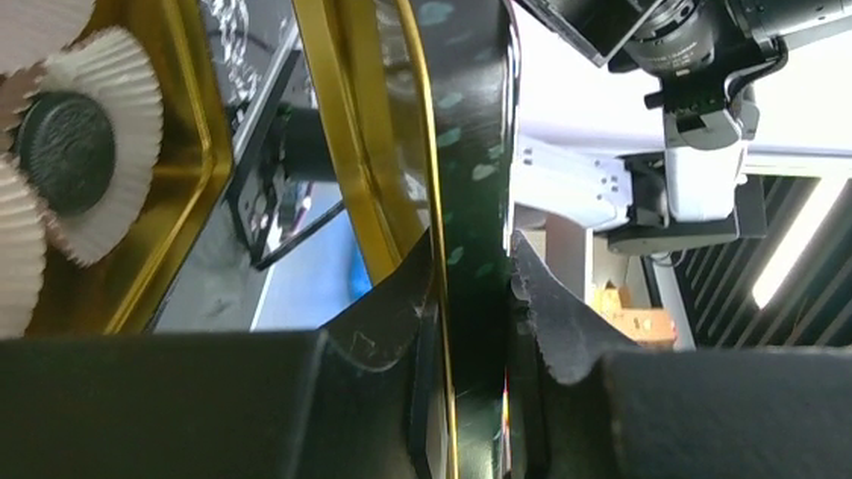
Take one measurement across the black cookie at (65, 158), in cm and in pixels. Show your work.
True size ≈ 4.3 cm
Edge pixels: (65, 93), (65, 216)
Apparent size = 216 - 93 = 123 px
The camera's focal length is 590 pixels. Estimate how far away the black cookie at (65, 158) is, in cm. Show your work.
Depth = focal length × true size / apparent size = 590 × 4.3 / 123 = 20.6 cm
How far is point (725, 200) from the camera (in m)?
0.517
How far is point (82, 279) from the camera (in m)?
0.212
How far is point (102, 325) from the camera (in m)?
0.203
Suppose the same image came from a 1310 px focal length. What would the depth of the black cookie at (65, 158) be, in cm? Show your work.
Depth = focal length × true size / apparent size = 1310 × 4.3 / 123 = 45.8 cm
